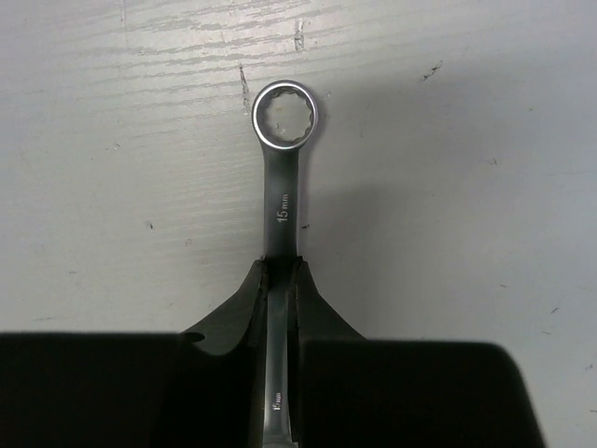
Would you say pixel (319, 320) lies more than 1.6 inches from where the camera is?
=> yes
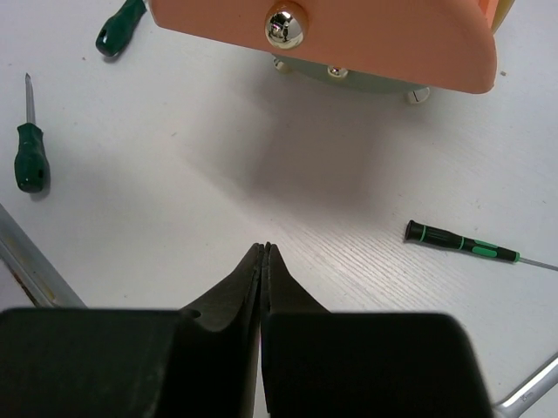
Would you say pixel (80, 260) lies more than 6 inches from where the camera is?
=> yes
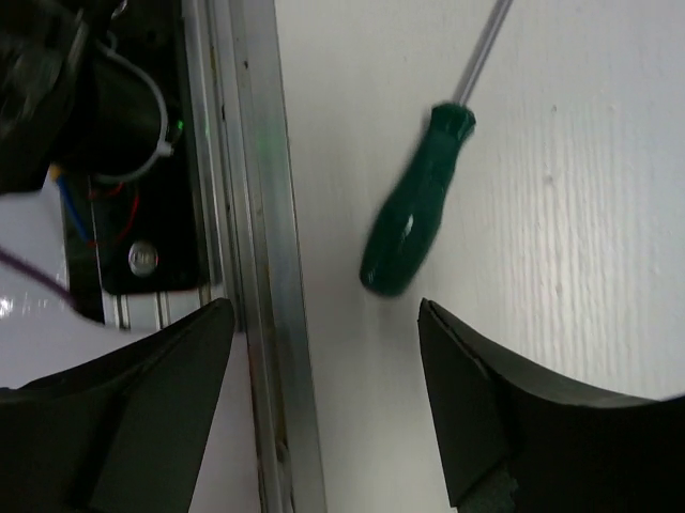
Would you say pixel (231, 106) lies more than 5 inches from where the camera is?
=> yes
